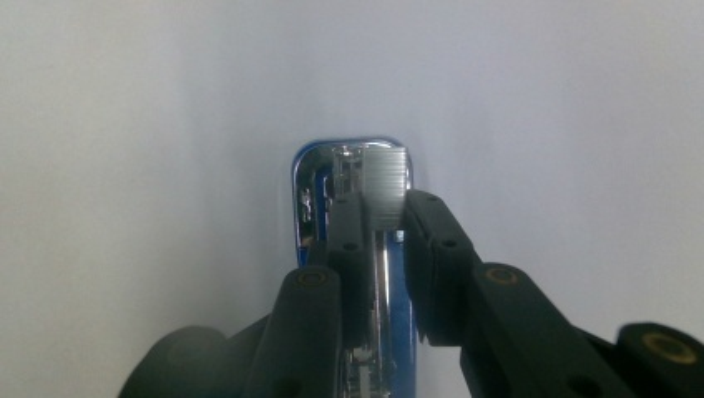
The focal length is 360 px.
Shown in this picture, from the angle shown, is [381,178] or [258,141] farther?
[258,141]

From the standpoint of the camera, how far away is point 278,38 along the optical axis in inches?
7.04

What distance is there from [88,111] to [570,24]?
0.245m

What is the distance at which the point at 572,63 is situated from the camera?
0.588ft

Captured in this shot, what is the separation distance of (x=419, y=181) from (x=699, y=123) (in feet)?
0.471

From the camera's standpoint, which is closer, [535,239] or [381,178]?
[381,178]

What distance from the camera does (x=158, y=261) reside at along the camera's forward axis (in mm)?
180

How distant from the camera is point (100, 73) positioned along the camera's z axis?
0.179m

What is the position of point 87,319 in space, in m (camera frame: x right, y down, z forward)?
(-0.133, 0.061, 0.180)

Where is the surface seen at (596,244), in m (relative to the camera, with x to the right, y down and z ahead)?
(0.124, 0.023, 0.180)

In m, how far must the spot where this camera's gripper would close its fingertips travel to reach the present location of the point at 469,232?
0.085

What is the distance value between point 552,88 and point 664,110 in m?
0.058

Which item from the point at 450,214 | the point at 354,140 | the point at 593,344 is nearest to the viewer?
the point at 593,344

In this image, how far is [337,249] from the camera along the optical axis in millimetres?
78

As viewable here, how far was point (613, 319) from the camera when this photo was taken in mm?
181

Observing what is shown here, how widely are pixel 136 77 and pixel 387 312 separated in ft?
0.548

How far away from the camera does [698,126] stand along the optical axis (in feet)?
0.590

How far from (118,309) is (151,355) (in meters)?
0.152

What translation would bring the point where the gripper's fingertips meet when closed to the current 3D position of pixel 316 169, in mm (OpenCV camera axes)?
(-25, -19, 50)

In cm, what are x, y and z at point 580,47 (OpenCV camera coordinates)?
(11.5, -7.6, 17.9)

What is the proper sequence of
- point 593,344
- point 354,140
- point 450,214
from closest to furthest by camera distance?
point 593,344, point 450,214, point 354,140

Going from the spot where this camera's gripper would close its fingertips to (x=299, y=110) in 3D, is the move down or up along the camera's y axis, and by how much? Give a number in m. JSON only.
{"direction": "up", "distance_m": 0.050}

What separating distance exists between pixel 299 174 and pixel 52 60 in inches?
5.46

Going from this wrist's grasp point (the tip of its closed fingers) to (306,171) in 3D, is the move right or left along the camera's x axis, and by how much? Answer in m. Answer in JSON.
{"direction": "left", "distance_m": 0.029}

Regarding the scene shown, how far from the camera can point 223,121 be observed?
0.179m

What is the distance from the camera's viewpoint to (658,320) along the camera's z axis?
0.181m
